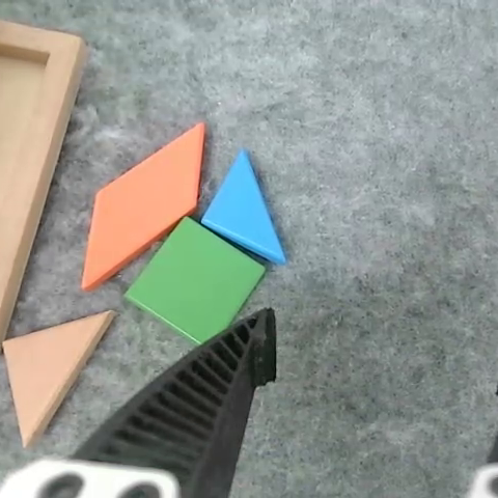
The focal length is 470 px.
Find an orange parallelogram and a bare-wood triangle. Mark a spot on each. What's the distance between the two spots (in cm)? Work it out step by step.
Orange parallelogram: at (142, 218), depth ≈ 16.9 cm
Bare-wood triangle: at (50, 363), depth ≈ 15.4 cm
Offset in the image plane ≈ 5.4 cm
Depth offset = 16.9 − 15.4 = 1.5 cm
Total distance = √(offset in the image plane² + depth offset²) = √(5.4² + 1.5²) = 5.6 cm
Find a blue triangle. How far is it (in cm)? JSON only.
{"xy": [242, 211], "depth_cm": 17.5}
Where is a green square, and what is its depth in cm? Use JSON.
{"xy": [197, 281], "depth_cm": 16.6}
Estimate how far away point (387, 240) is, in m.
0.19
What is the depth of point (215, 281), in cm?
16.7
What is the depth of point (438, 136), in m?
0.20
